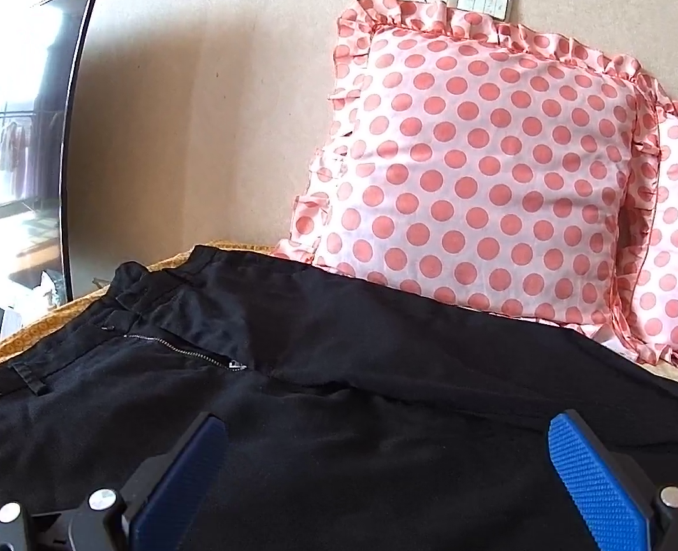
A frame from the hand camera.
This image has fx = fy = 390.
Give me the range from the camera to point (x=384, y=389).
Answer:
around 27.7 cm
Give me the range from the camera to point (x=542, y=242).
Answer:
around 45.5 cm
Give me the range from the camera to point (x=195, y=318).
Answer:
around 34.2 cm
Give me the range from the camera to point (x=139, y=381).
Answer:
around 25.1 cm
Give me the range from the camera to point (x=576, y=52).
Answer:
around 48.3 cm
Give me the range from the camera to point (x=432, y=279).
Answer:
around 48.9 cm
